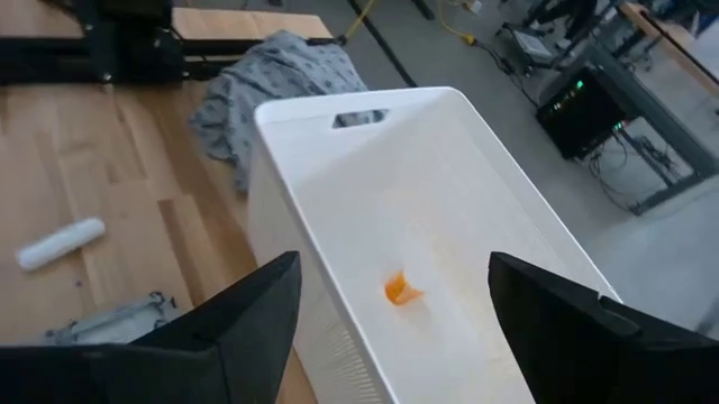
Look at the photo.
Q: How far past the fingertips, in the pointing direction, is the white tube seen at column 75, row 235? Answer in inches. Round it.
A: Approximately 10 inches
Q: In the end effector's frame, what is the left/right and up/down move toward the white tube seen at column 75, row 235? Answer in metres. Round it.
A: 0.33 metres left; 0.12 metres down
